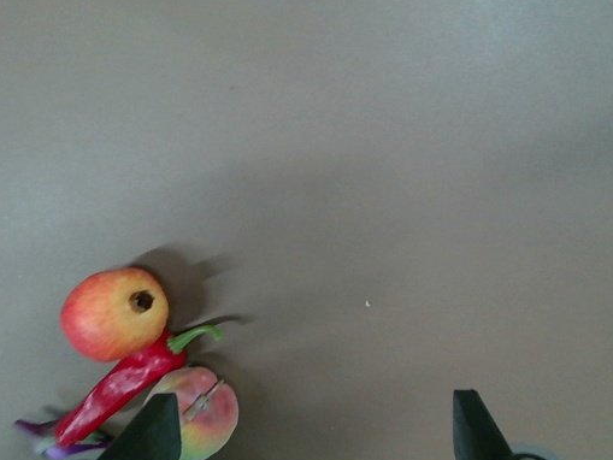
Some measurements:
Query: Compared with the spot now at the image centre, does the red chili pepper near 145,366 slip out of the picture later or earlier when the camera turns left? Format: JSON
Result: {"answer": "later"}
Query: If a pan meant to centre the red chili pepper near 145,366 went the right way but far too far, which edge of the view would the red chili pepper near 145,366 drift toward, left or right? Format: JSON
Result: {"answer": "right"}
